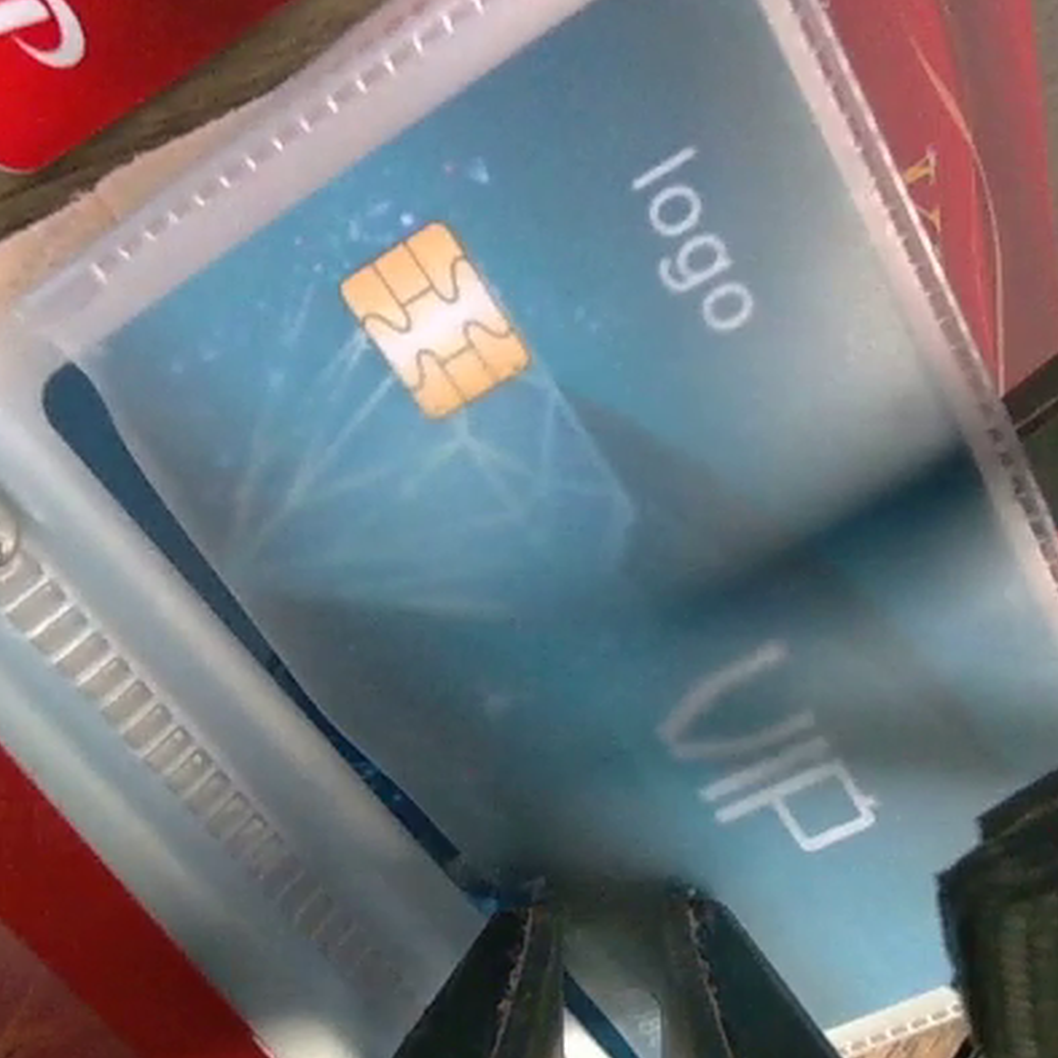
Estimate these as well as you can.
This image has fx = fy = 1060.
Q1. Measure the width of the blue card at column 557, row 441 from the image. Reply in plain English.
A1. Edge to edge, the blue card at column 557, row 441 spans 5.5 cm.

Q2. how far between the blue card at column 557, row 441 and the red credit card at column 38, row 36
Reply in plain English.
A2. The 3D distance between the blue card at column 557, row 441 and the red credit card at column 38, row 36 comes to 5.3 cm.

